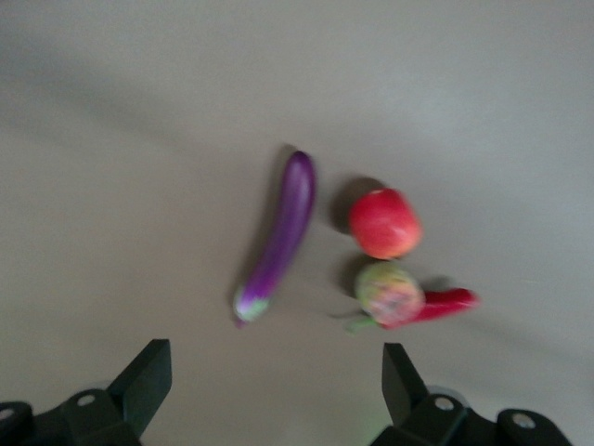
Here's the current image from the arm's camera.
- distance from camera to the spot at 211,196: 411 mm
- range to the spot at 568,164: 454 mm
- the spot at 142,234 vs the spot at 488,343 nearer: the spot at 142,234
